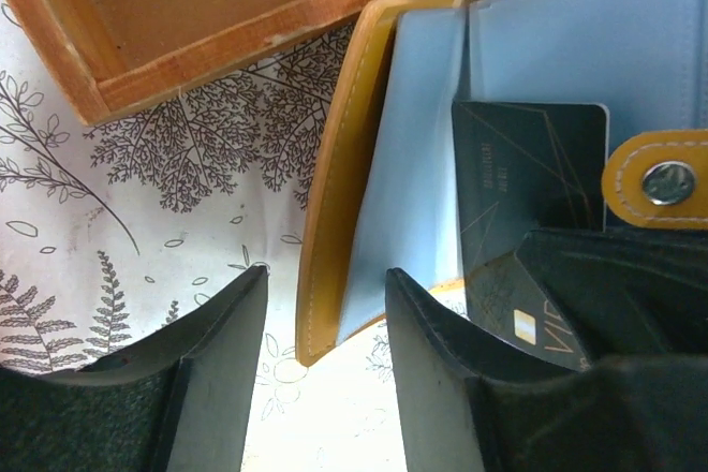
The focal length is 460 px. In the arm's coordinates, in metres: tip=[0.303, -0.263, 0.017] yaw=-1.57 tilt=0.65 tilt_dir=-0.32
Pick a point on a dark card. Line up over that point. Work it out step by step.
Dark card: pixel (529, 145)
Going straight down, the gripper lands at: (327, 277)
Error right in the image: about 0.052 m
Error up in the image: about 0.044 m
Image right, in the arm's axes = (cos(yaw), sin(yaw)) = (cos(-1.57), sin(-1.57)) = (0.001, -1.000)
Image up, in the arm's axes = (-sin(yaw), cos(yaw)) = (1.000, 0.001)
Move = error right * image right + error up * image up = 0.052 * (0.001, -1.000) + 0.044 * (1.000, 0.001) = (0.044, -0.052) m
Goal = tip + move = (0.303, -0.263) + (0.044, -0.052) = (0.347, -0.315) m
Length of the move = sqrt(0.044^2 + (-0.052)^2) = 0.068 m
Lined up already (within 0.02 m)? 0.068 >= 0.02, so no
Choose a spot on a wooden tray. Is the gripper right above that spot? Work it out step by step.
Wooden tray: pixel (143, 26)
Going straight down, the gripper lands at: (327, 277)
Error right in the image: about -0.051 m
Error up in the image: about 0.075 m
Image right, in the arm's axes = (cos(yaw), sin(yaw)) = (cos(-1.57), sin(-1.57)) = (0.001, -1.000)
Image up, in the arm's axes = (-sin(yaw), cos(yaw)) = (1.000, 0.001)
Move = error right * image right + error up * image up = -0.051 * (0.001, -1.000) + 0.075 * (1.000, 0.001) = (0.075, 0.051) m
Goal = tip + move = (0.303, -0.263) + (0.075, 0.051) = (0.378, -0.212) m
Length of the move = sqrt(0.075^2 + 0.051^2) = 0.091 m
Lined up (within 0.02 m)? 0.091 >= 0.02, so no
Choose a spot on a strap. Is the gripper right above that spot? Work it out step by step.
Strap: pixel (690, 179)
Going straight down, the gripper lands at: (327, 277)
Error right in the image: about 0.063 m
Error up in the image: about 0.040 m
Image right, in the arm's axes = (cos(yaw), sin(yaw)) = (cos(-1.57), sin(-1.57)) = (0.001, -1.000)
Image up, in the arm's axes = (-sin(yaw), cos(yaw)) = (1.000, 0.001)
Move = error right * image right + error up * image up = 0.063 * (0.001, -1.000) + 0.040 * (1.000, 0.001) = (0.040, -0.063) m
Goal = tip + move = (0.303, -0.263) + (0.040, -0.063) = (0.343, -0.326) m
Length of the move = sqrt(0.040^2 + (-0.063)^2) = 0.075 m
Lined up (within 0.02 m)? 0.075 >= 0.02, so no
